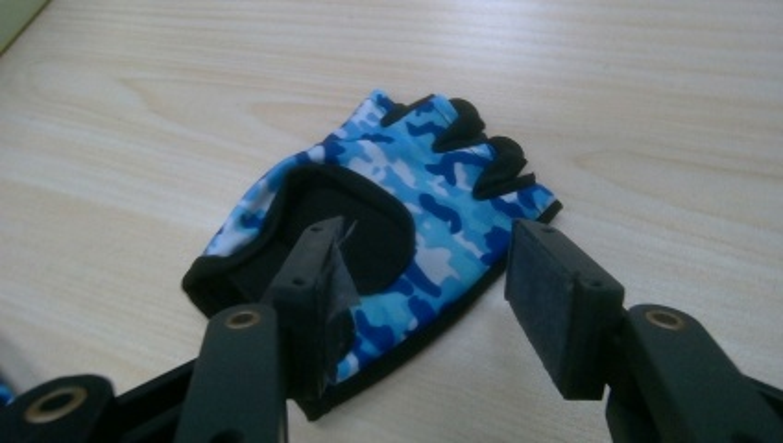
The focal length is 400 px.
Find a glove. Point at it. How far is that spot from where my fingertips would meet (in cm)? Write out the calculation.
Where the fingertips would meet: pixel (422, 245), depth ≈ 11.2 cm
Glove: pixel (409, 174), depth ≈ 14.8 cm
Ahead = object depth - fingertip depth = 14.8 - 11.2 = 3.6 cm
Right of the fingertips ≈ -0.2 cm
Down from the fingertips ≈ -2.4 cm
Straight-line distance = sqrt(ahead^2 + right^2 + down^2) = sqrt(3.6^2 + (-0.2)^2 + (-2.4)^2) = 4.3 cm
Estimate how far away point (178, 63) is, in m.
0.219
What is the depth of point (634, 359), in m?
0.062
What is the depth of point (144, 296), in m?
0.159
